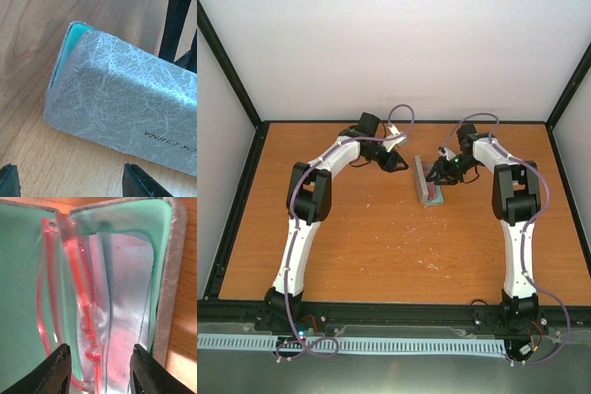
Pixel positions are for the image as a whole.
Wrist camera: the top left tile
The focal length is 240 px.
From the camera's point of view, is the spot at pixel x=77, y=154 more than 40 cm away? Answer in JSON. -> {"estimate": false}
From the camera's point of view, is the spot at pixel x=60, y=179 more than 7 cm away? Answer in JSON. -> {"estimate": true}
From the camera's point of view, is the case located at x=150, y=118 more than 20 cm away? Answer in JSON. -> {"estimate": false}
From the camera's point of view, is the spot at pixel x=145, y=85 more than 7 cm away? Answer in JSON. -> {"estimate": true}
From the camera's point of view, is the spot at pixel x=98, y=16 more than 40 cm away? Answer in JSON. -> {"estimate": false}
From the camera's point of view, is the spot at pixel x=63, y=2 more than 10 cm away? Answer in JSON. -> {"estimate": true}
